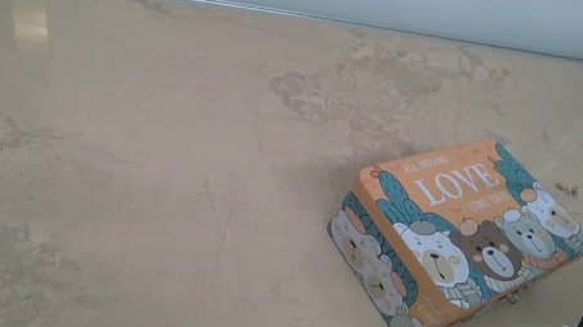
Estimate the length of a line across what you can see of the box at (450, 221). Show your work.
Physical size: about 13.0 cm
Endpoints: (409, 157), (499, 299)
Size in pixels = sqrt((499 - 409)^2 + (299 - 157)^2) = 168 px
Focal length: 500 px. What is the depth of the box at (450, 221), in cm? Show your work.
Depth = focal length * physical size / size in pixels = 500 * 13.0 / 168 = 38.7 cm
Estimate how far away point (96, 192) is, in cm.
40.5
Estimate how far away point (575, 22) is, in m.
0.828
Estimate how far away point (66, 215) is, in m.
0.385
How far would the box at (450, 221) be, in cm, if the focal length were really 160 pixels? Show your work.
Depth = focal length * physical size / size in pixels = 160 * 13.0 / 168 = 12.4 cm
